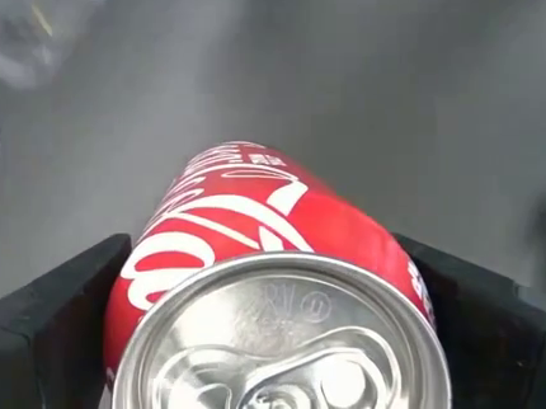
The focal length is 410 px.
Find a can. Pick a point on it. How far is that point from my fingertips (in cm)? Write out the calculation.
Where the fingertips would meet: pixel (256, 257), depth: about 11.0 cm
Can: pixel (283, 332), depth: about 6.7 cm
Forward = object depth - fingertip depth = 6.7 - 11.0 = -4.3 cm
Right of the fingertips: about 0.1 cm
Down from the fingertips: about 0.5 cm
Distance = sqrt(forward^2 + right^2 + down^2) = sqrt((-4.3)^2 + 0.1^2 + 0.5^2) = 4.3 cm
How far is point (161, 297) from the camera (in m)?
0.066
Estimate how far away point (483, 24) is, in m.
0.296
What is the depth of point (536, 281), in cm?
27.4
